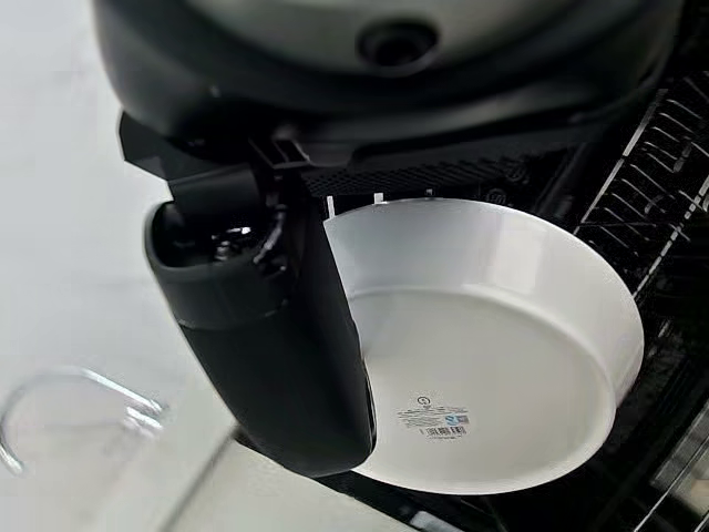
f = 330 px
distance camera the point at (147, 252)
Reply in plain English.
The depth of the point at (147, 252) is 2.4 in.
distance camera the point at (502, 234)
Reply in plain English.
The depth of the point at (502, 234) is 4.1 in.
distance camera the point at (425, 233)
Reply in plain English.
The depth of the point at (425, 233) is 4.3 in.
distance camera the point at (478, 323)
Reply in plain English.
The depth of the point at (478, 323) is 4.3 in.
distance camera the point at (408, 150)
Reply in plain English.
The depth of the point at (408, 150) is 2.2 in.
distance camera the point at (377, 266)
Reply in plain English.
The depth of the point at (377, 266) is 4.3 in.
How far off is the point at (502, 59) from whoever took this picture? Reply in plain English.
The distance between the lens and the point at (502, 59) is 1.6 in.
